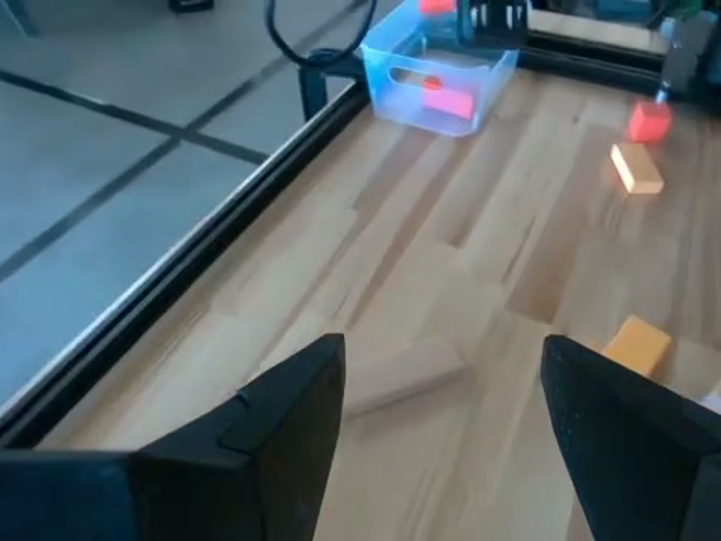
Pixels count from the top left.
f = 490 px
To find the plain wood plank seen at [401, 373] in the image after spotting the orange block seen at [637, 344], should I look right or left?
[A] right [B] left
B
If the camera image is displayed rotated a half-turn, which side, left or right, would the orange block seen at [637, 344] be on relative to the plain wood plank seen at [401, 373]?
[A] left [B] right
A
